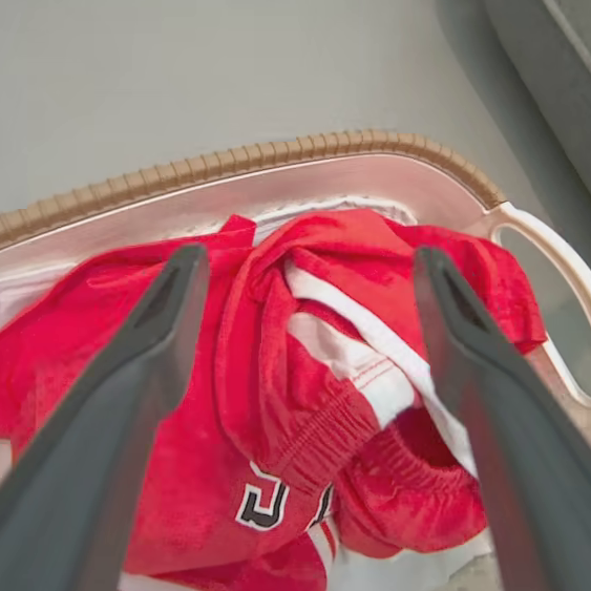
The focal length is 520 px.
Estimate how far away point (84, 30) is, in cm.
39.7
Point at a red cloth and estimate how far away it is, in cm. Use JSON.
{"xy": [275, 420], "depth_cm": 17.9}
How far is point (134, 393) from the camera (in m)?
0.07
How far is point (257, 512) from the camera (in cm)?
21.0
